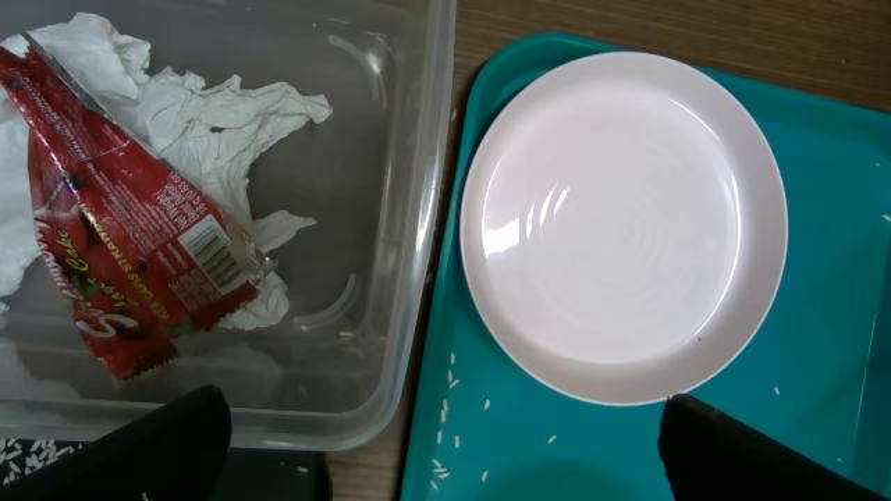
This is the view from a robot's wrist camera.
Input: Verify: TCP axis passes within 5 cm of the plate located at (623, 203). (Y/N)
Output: N
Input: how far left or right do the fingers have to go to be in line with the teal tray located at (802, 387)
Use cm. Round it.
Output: Best guess: 23 cm right.
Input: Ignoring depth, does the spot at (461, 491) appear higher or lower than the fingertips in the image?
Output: In the image, the spot at (461, 491) appears lower than the fingertips.
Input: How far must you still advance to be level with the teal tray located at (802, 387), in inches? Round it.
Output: 6 in from the fingertips.
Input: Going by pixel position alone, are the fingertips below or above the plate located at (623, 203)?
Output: In the frame, the fingertips are below the plate located at (623, 203).
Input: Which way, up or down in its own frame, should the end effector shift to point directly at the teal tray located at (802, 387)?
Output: The gripper should go down.
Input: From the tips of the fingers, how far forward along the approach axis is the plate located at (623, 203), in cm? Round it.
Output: Estimated 17 cm.
